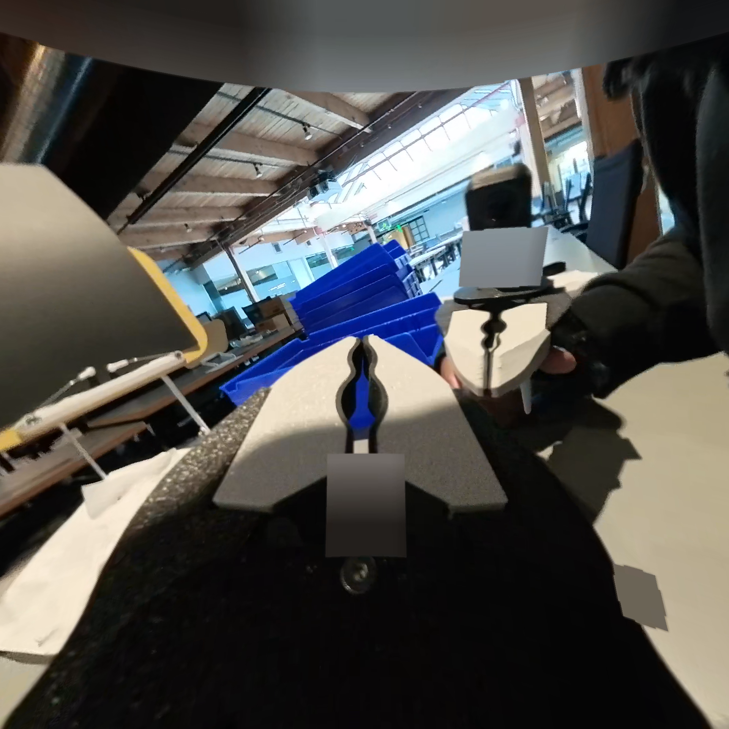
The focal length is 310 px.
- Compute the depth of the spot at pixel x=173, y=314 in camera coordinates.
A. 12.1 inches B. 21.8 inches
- B. 21.8 inches
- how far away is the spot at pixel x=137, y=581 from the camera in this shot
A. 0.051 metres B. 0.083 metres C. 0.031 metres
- A. 0.051 metres
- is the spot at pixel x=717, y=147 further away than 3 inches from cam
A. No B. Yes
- B. Yes
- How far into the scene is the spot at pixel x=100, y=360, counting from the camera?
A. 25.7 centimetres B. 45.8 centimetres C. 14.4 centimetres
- B. 45.8 centimetres
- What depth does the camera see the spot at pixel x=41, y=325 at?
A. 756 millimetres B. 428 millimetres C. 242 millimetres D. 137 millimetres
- B. 428 millimetres
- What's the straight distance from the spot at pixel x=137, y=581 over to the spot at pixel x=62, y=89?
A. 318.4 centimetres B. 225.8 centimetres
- A. 318.4 centimetres
